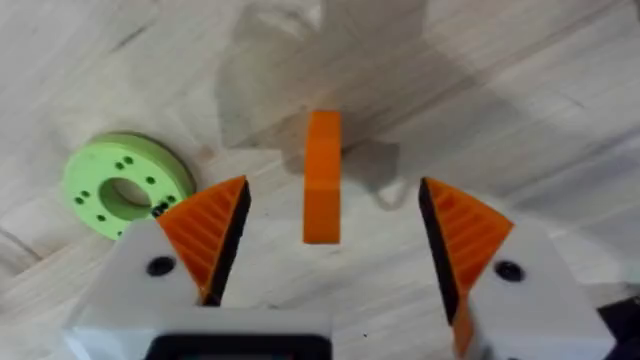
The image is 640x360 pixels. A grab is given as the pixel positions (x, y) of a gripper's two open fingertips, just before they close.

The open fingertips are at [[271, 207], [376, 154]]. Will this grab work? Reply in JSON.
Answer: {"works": true}

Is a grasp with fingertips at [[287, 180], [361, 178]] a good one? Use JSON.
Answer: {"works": true}

